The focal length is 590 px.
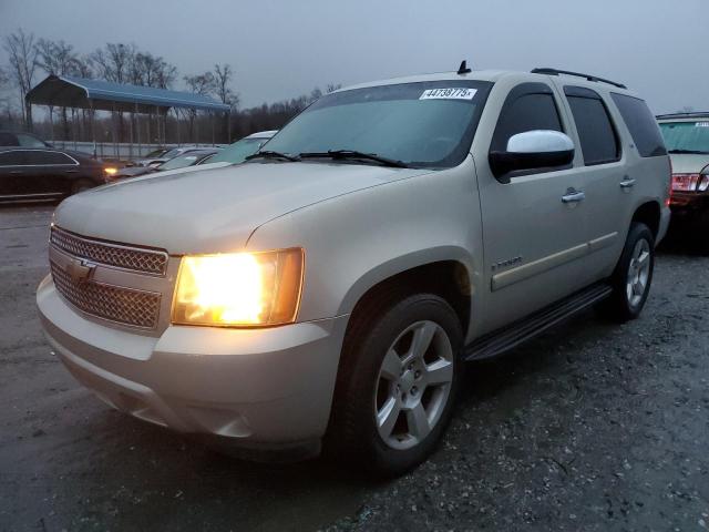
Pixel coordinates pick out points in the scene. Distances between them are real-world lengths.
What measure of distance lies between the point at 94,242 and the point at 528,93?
2.43 meters

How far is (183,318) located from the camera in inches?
79.0

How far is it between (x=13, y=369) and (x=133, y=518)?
1988 millimetres

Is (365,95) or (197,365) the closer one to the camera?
(197,365)

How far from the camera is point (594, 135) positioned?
3900 mm

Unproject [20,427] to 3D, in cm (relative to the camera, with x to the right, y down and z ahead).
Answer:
(-171, 83, 301)

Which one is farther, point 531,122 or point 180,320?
point 531,122

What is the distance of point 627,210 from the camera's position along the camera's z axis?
165 inches

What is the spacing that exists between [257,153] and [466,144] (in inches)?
52.4

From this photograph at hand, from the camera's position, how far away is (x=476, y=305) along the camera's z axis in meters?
2.80

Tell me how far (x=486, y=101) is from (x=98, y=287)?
2064 millimetres

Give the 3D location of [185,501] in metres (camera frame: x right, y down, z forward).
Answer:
(-0.69, 0.96, 2.39)

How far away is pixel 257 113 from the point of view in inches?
1499

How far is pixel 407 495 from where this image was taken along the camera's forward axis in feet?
7.93

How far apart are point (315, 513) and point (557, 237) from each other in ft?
6.53

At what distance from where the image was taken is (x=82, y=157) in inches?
554

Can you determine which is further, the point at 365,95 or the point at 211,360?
the point at 365,95

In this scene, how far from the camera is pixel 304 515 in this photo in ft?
7.54

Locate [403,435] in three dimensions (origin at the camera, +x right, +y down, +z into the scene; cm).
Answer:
(22, 74, 257)

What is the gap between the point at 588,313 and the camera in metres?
5.00

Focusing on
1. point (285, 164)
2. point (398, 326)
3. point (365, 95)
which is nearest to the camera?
point (398, 326)

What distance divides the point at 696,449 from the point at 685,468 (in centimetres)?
22

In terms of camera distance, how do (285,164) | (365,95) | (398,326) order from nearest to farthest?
(398,326) → (285,164) → (365,95)
